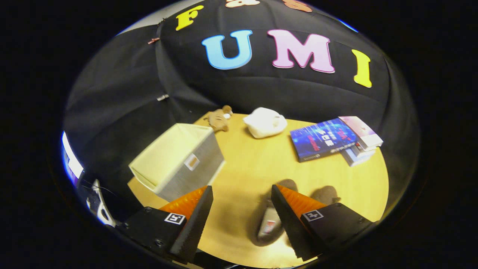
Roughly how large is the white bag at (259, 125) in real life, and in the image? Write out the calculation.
Real size: about 15.5 cm
Opposite edges: (249, 132), (279, 114)
Size in pixels = sqrt((279 - 249)^2 + (132 - 114)^2) = 35 px
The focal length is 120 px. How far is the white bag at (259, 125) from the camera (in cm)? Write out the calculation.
Depth = focal length * real size / size in pixels = 120 * 15.5 / 35 = 53.1 cm
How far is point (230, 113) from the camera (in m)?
0.770
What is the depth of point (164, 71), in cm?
74.2
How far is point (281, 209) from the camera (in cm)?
9.7
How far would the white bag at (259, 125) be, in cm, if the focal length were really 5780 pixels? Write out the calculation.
Depth = focal length * real size / size in pixels = 5780 * 15.5 / 35 = 2559.7 cm
